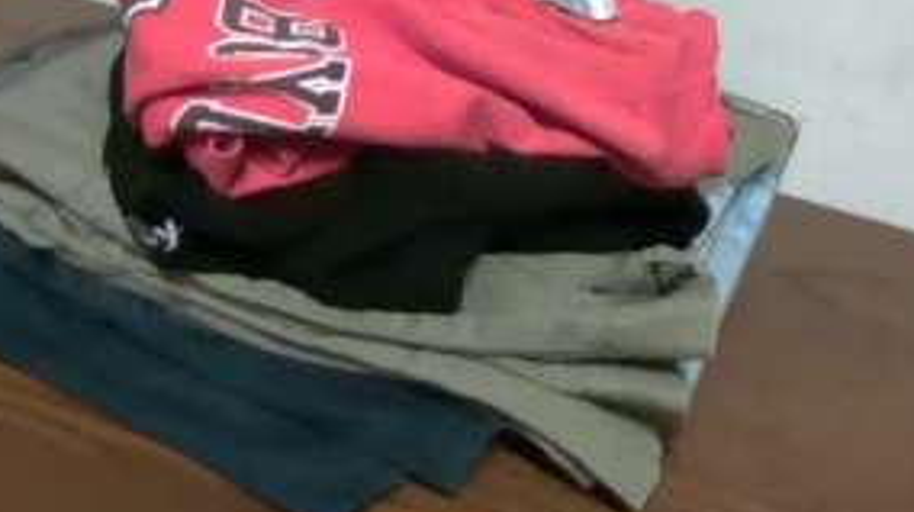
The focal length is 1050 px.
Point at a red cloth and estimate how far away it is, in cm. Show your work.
Pixel: (339, 17)
Endpoints: (127, 17), (709, 17)
Span in pixels = 709 - 127 = 582 px
True span: about 21.2 cm
Distance = focal length * true span / span in pixels = 1050 * 21.2 / 582 = 38.2 cm
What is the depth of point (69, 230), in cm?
35.1
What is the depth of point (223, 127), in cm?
32.4
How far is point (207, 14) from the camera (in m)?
0.332
